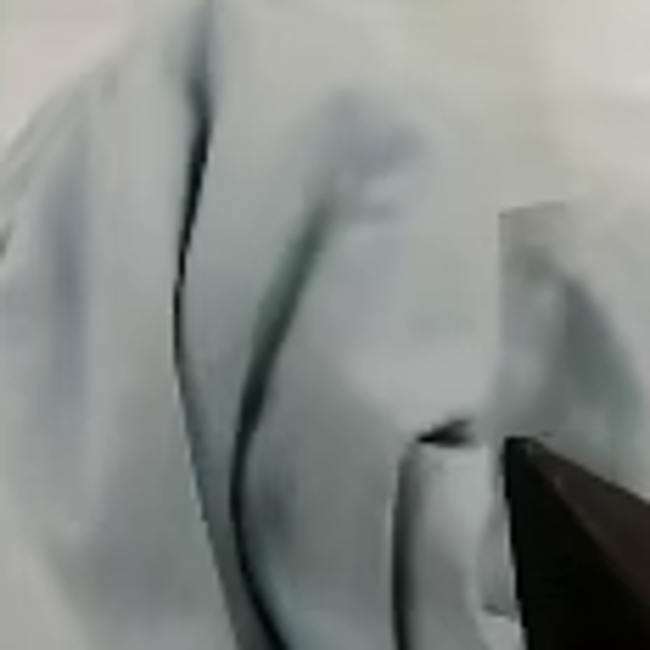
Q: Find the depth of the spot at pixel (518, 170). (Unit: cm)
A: 36.0 cm.
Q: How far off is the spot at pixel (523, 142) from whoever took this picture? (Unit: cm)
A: 36.4 cm.
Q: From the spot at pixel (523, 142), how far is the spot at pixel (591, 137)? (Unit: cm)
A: 1.8 cm.
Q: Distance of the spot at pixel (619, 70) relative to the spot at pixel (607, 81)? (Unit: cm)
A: 0.5 cm.
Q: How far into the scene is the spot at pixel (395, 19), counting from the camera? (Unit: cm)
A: 38.1 cm.
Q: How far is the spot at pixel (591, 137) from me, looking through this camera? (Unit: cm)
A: 36.5 cm.
